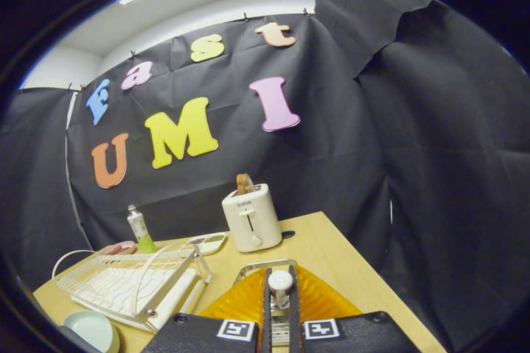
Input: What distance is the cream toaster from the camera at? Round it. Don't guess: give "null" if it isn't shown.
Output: 45 centimeters.
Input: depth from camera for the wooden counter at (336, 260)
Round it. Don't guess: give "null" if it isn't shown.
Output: 33 centimeters.
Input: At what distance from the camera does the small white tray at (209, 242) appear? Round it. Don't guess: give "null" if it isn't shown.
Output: 56 centimeters.
